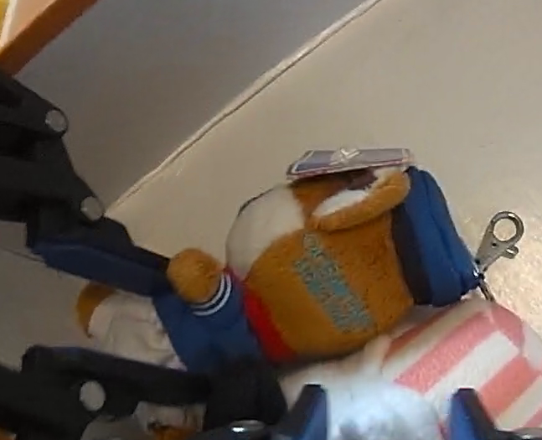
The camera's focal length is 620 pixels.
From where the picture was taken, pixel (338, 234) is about 0.183 meters away.
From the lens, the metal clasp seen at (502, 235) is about 0.213 meters away.
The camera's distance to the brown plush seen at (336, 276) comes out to 0.182 meters.
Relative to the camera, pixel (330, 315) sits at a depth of 0.182 meters.
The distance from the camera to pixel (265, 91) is 0.254 meters.
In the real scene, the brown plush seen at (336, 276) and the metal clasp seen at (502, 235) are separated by 0.074 meters, point to point.
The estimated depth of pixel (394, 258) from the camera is 0.184 meters.
